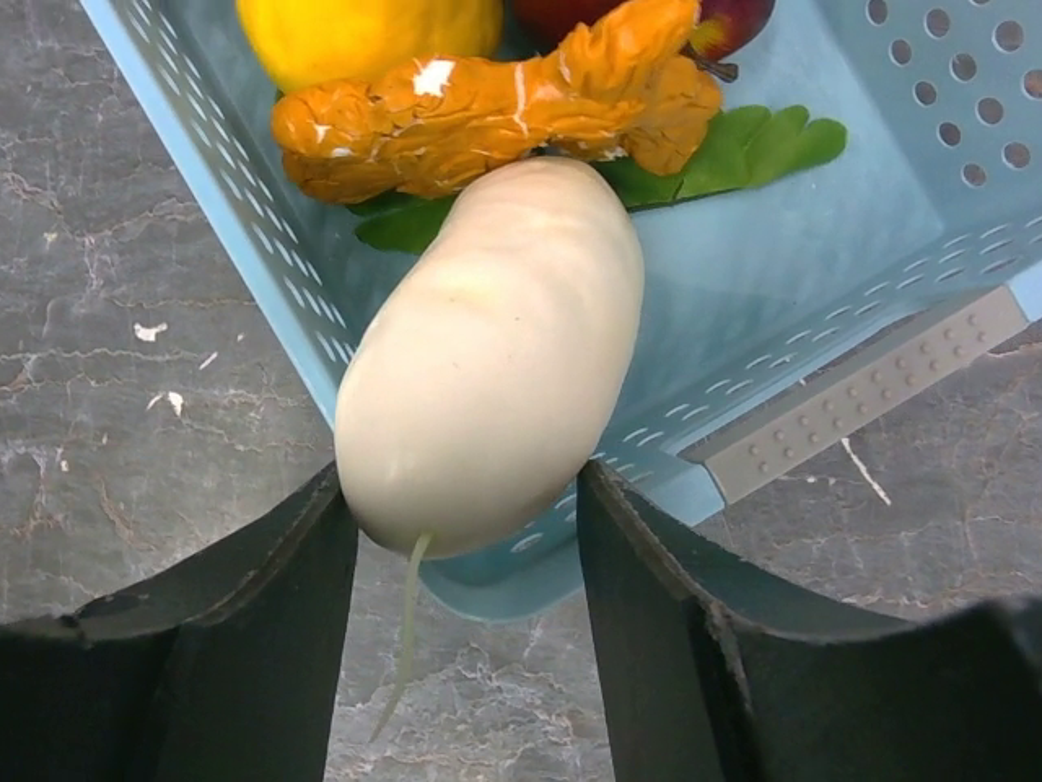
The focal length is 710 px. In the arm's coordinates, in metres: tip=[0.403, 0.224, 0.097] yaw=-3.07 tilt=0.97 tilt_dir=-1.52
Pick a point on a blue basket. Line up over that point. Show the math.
Blue basket: at (989, 199)
Spot straight below the gripper: (467, 472)
Gap right in the image ≈ 0.158 m
Gap up in the image ≈ 0.080 m
Image right, in the arm's axes = (cos(yaw), sin(yaw)) = (cos(-3.07), sin(-3.07)) = (-0.997, -0.072)
Image up, in the arm's axes = (-sin(yaw), cos(yaw)) = (0.072, -0.997)
Move = gap right * image right + gap up * image up = 0.158 * (-0.997, -0.072) + 0.080 * (0.072, -0.997) = (-0.152, -0.091) m
Target = tip + move = (0.403, 0.224) + (-0.152, -0.091) = (0.251, 0.133) m
Length of the move = sqrt((-0.152)^2 + (-0.091)^2) = 0.177 m
Lined up before the move (within 0.02 m)? 0.177 >= 0.02, so no
